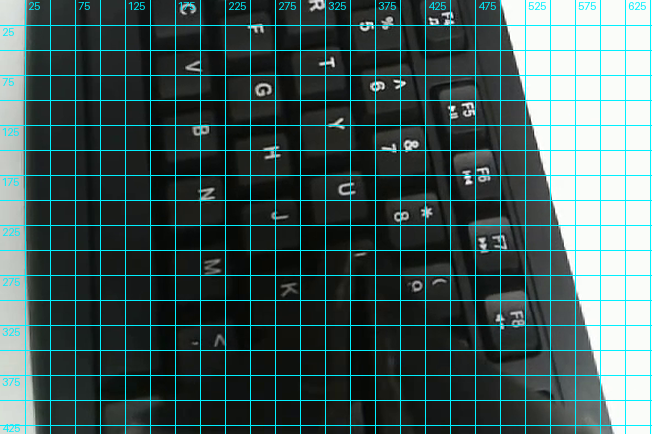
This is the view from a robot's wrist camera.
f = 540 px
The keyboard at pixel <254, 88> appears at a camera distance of 6 inches.
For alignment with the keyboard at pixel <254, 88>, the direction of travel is left.
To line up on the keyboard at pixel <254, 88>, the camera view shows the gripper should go up.
